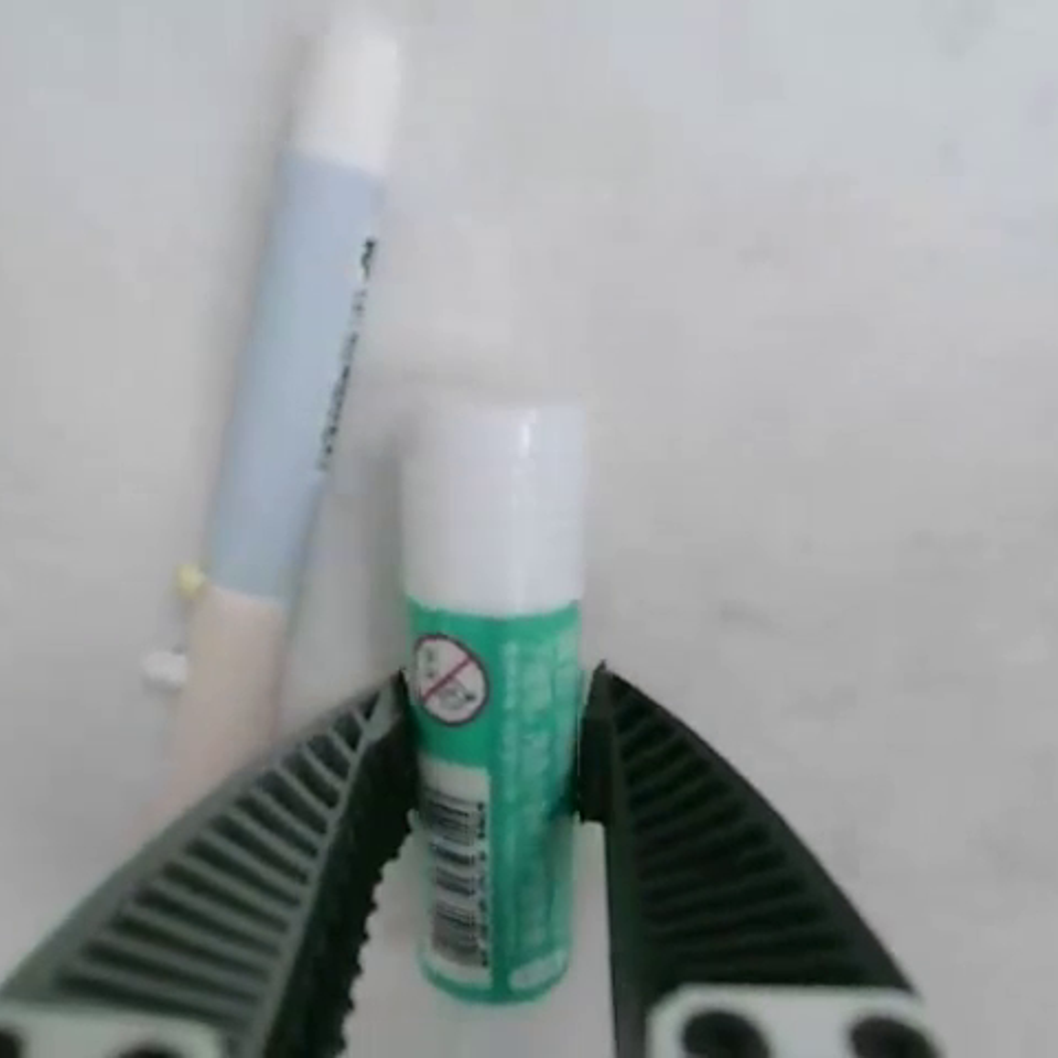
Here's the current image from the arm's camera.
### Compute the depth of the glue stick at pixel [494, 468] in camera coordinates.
Depth: 10.8 cm.

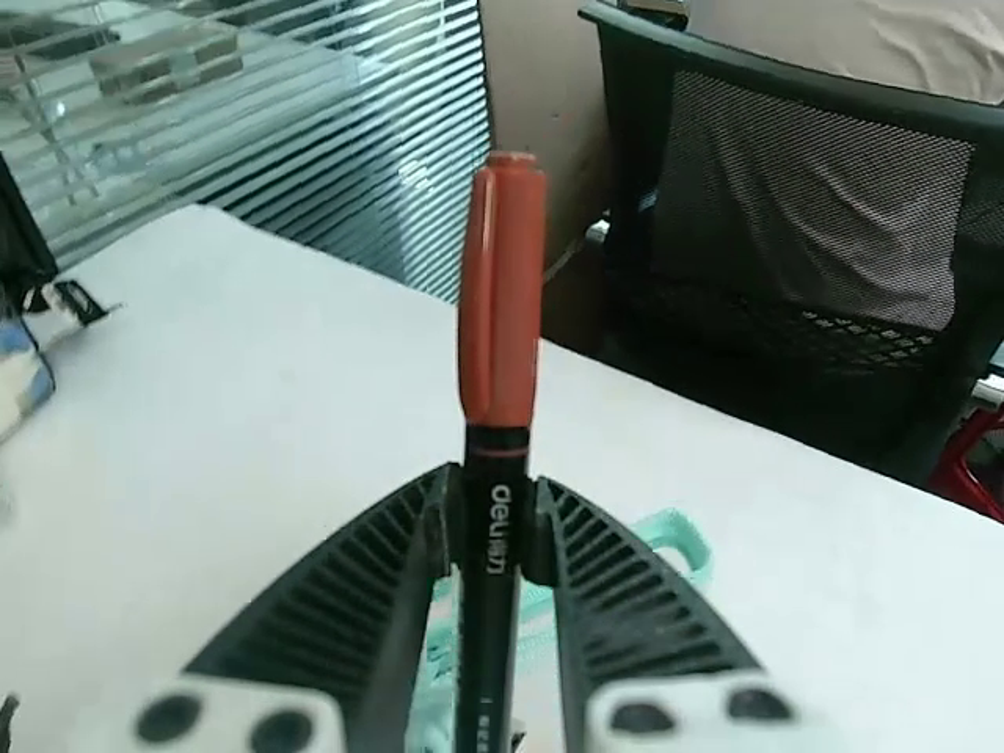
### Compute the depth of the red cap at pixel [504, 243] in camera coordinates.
Depth: 12.5 cm.

